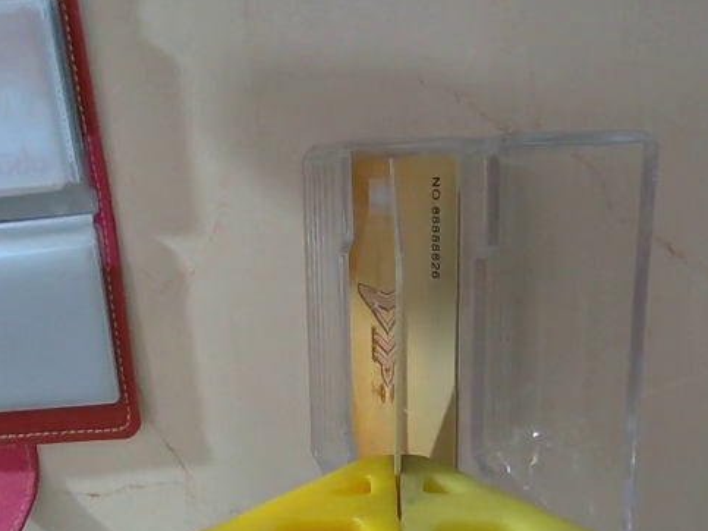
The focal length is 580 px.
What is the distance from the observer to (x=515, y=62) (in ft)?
0.565

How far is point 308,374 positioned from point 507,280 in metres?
0.072

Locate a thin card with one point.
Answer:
[396,266]

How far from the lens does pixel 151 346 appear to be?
0.197 metres

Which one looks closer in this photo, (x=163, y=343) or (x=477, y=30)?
(x=477, y=30)

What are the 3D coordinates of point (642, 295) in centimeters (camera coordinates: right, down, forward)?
(9.2, 1.0, 17.8)

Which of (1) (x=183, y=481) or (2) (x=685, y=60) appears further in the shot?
(1) (x=183, y=481)

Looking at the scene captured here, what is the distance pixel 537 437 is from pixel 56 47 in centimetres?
19.3

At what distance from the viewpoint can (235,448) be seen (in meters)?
0.199

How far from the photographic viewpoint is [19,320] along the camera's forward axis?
19.1 cm

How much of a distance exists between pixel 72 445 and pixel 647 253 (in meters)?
0.204

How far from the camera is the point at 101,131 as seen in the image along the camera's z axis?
0.188 m

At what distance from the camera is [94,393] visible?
19.4cm

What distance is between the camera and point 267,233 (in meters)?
0.187

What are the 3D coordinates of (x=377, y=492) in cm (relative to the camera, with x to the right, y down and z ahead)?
(0.3, 3.1, 7.7)

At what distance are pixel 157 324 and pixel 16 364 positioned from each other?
4.6cm

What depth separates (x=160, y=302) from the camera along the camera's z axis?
7.65 inches
